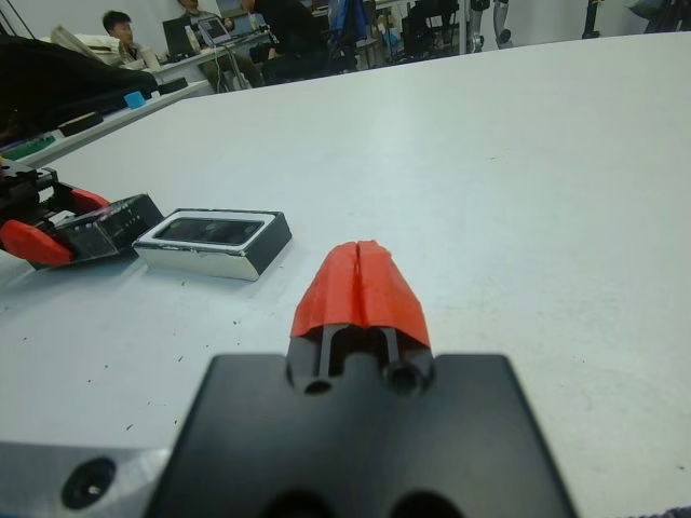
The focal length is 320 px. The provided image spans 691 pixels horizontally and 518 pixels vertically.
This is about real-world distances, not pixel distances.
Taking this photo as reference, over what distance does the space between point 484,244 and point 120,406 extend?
20.0cm

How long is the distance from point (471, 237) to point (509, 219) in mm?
27

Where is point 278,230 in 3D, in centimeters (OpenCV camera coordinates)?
(-5.2, -3.3, 21.5)

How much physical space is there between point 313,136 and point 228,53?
1650mm

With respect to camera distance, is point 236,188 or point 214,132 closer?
point 236,188

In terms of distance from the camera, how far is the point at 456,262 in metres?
0.172

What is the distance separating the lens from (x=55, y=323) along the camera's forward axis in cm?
21.2

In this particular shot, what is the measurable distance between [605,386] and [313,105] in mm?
483

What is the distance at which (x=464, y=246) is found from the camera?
181 mm

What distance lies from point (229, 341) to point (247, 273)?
49 millimetres

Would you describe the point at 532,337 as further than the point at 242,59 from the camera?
No

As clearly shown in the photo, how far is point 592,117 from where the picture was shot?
10.33 inches

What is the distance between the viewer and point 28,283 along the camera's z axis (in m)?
0.261

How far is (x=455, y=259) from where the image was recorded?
175 millimetres

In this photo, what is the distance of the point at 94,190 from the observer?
0.398 metres

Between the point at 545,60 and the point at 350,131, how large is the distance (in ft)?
0.878

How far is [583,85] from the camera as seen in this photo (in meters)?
0.314

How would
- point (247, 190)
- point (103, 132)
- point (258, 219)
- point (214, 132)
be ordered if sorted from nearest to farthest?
1. point (258, 219)
2. point (247, 190)
3. point (214, 132)
4. point (103, 132)

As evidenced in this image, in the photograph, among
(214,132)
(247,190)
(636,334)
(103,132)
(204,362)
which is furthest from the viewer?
(103,132)

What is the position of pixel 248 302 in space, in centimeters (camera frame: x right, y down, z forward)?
(-6.2, 1.3, 18.6)

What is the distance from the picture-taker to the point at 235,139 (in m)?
0.427

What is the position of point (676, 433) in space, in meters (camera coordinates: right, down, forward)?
(0.099, 0.047, 0.096)

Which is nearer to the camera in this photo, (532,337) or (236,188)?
(532,337)
